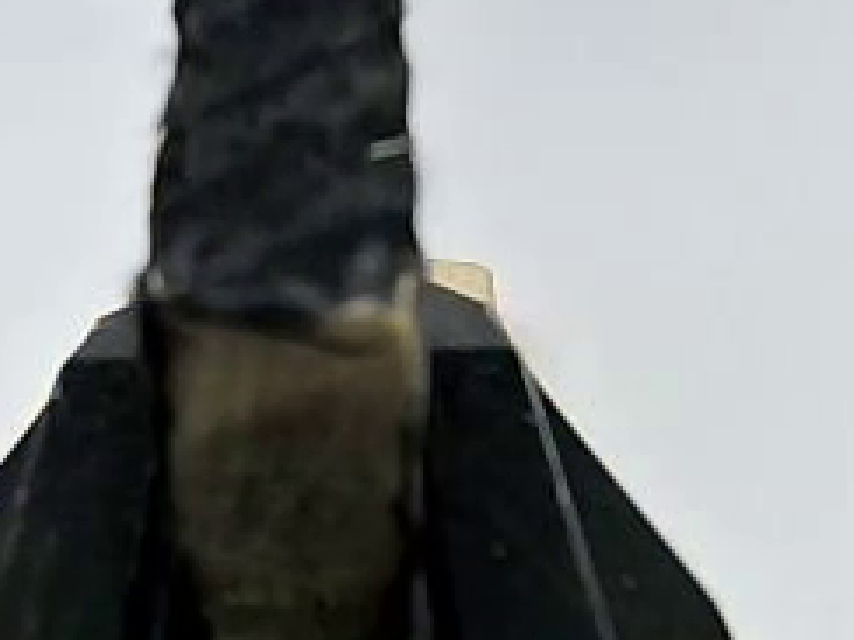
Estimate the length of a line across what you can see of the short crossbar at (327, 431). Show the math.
Real size ≈ 1.4 cm
Edge pixels: (169, 431), (418, 431)
Apparent size = 418 - 169 = 249 px
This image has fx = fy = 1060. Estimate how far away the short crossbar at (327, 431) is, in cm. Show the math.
Distance = focal length * real size / apparent size = 1060 * 1.4 / 249 = 6.0 cm
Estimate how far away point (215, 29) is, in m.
0.07
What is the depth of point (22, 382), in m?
0.22
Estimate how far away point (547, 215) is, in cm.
22.0
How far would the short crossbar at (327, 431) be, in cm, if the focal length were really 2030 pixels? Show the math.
Distance = focal length * real size / apparent size = 2030 * 1.4 / 249 = 11.4 cm
